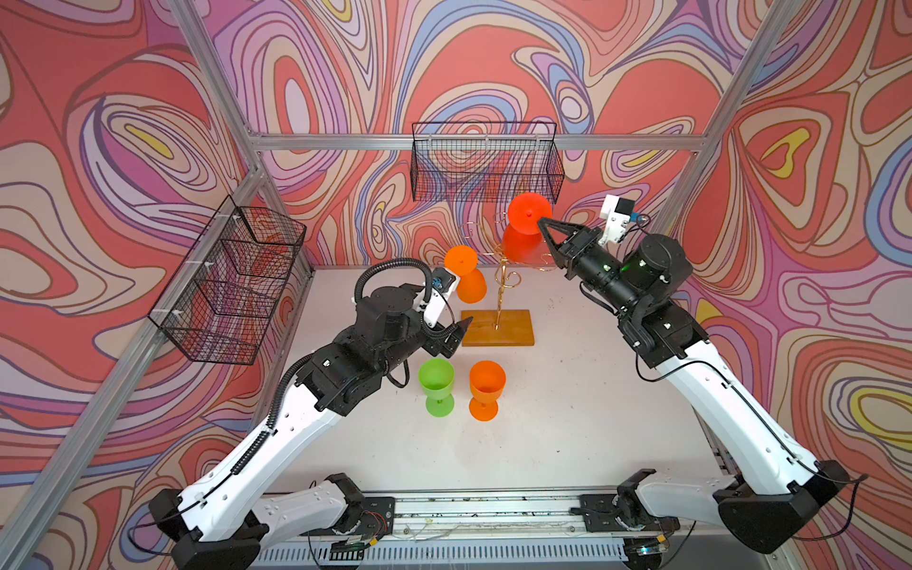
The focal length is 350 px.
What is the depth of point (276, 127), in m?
0.91
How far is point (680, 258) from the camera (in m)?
0.44
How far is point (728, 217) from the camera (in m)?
0.87
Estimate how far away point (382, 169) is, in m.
1.01
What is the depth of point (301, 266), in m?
1.22
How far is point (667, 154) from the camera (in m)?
0.98
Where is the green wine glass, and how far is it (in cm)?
(438, 374), 83.7 cm
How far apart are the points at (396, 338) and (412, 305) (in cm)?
5.1
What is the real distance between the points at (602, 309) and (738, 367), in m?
0.56
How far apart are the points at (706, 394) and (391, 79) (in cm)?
90.2
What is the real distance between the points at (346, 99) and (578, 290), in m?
0.75
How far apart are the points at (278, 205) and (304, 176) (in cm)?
12.7
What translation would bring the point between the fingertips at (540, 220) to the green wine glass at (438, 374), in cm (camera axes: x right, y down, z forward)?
-19.0, 31.4, 24.2
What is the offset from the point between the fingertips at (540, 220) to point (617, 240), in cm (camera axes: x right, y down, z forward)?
11.2, 4.1, -4.2
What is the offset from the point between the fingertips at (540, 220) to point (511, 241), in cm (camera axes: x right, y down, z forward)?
-3.1, 1.4, 13.0
